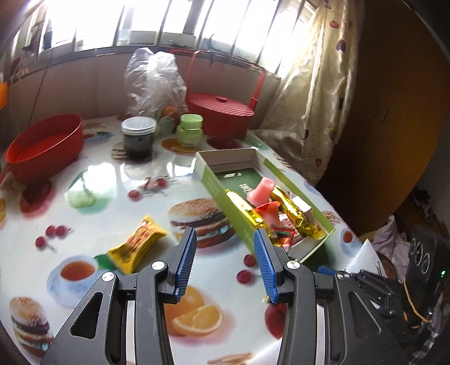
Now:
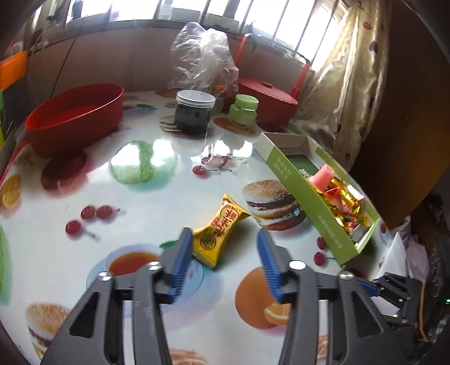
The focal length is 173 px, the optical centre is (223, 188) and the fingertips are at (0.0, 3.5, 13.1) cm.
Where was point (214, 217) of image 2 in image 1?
[130, 236]
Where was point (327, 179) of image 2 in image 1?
[265, 193]
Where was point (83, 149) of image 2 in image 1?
[49, 178]
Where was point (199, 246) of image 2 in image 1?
[119, 260]
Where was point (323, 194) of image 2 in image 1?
[251, 211]
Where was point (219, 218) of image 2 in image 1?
[134, 237]
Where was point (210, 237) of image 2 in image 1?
[126, 253]
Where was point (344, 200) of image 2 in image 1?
[287, 213]
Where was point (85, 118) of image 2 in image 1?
[49, 152]
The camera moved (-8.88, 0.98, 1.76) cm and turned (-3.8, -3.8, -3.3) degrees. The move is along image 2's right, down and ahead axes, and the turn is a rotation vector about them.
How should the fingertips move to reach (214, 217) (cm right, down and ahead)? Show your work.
Same point in image 1: (130, 236)
Lens distortion: too large to triangulate
Depth ≈ 16.4 cm
Right of the camera = (x − centre x) × depth ÷ focal length = (214 − 223) × 16.4 ÷ 173 = -0.9 cm
Down from the camera = (y − centre y) × depth ÷ focal length = (217 − 188) × 16.4 ÷ 173 = 2.7 cm
From the fingertips = (right, down, depth) − fingertips = (-0.9, 2.7, 16.4) − (0.0, 3.5, 13.1) = (-0.9, -0.8, 3.3) cm
Between the fingers? no
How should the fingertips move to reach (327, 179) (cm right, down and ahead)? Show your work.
Same point in image 1: (265, 193)
Lens distortion: too large to triangulate
Depth ≈ 25.6 cm
Right of the camera ≈ 17.6 cm
Down from the camera ≈ -1.5 cm
From the fingertips = (right, down, depth) − fingertips = (17.6, -1.5, 25.6) − (0.0, 3.5, 13.1) = (17.6, -5.0, 12.5) cm
Between the fingers? no
